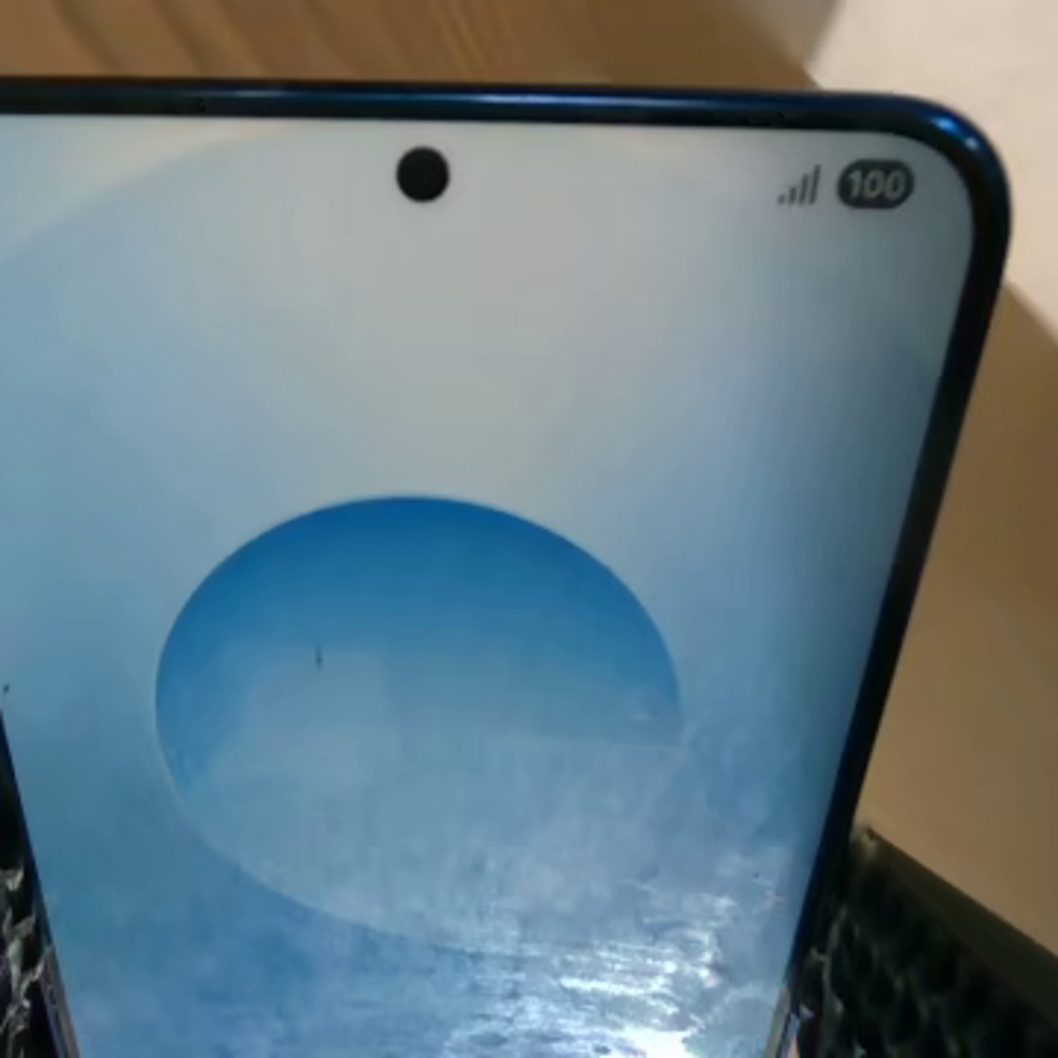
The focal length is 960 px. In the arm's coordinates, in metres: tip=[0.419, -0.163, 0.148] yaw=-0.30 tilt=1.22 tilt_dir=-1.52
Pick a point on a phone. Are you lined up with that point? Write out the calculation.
Phone: at (433, 386)
Going straight down, the gripper lands at: (420, 867)
Offset right in the image ≈ 0.031 m
Offset up in the image ≈ 0.022 m
Image right, in the arm's axes = (cos(yaw), sin(yaw)) = (cos(-0.30), sin(-0.30)) = (0.955, -0.296)
Image up, in the arm's axes = (-sin(yaw), cos(yaw)) = (0.296, 0.955)
Move = offset right · image right + offset up · image up = 0.031 · (0.955, -0.296) + 0.022 · (0.296, 0.955) = (0.036, 0.012) m
Goal = tip + move = (0.419, -0.163) + (0.036, 0.012) = (0.455, -0.151) m
Length of the move = √(0.036² + 0.012²) = 0.038 m
Lined up (within 0.02 m)? 0.038 ≥ 0.02, so no
